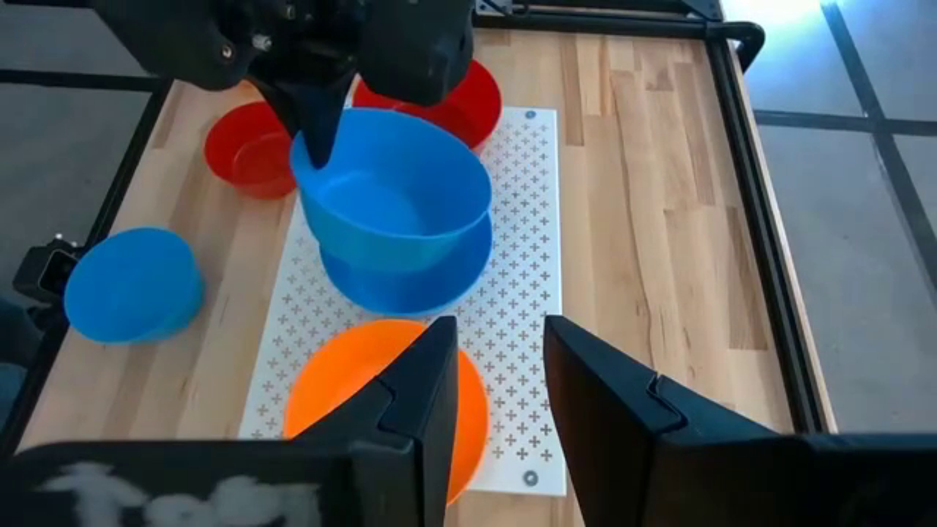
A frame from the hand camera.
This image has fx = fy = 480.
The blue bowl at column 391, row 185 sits 24.7 centimetres from the gripper's fingertips.
